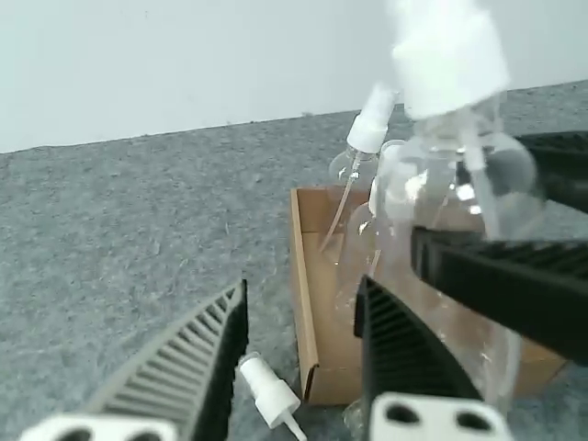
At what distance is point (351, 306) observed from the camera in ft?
0.969

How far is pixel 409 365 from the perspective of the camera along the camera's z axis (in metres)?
0.088

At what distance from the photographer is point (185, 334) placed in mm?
99

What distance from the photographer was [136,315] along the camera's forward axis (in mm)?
277

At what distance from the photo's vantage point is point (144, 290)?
291 mm

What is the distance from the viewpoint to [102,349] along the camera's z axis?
260 mm

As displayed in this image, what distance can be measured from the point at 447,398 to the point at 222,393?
0.155 ft

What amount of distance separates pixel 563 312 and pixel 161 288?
26.1 centimetres

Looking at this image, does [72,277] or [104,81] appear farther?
[104,81]

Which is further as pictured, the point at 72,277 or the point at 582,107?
the point at 582,107

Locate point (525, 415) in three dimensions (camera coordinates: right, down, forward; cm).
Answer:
(13.4, 11.1, 24.0)

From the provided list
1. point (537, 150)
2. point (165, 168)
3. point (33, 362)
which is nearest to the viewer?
point (537, 150)

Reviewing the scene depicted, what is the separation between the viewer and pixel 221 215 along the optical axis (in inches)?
13.99

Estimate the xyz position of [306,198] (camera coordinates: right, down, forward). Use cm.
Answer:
(1.1, -2.1, 34.1)

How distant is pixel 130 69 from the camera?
16.99 inches

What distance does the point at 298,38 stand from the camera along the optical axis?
0.437m

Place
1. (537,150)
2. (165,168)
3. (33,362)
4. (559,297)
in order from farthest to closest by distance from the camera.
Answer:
(165,168) > (33,362) > (537,150) > (559,297)

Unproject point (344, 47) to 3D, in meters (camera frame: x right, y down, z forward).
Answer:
(0.057, -0.194, 0.455)

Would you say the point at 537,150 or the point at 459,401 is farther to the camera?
the point at 537,150

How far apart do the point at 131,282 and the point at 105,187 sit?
0.130 meters

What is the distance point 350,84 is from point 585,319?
454 mm

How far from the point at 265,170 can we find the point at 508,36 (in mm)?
339

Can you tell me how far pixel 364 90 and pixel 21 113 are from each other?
0.381 meters
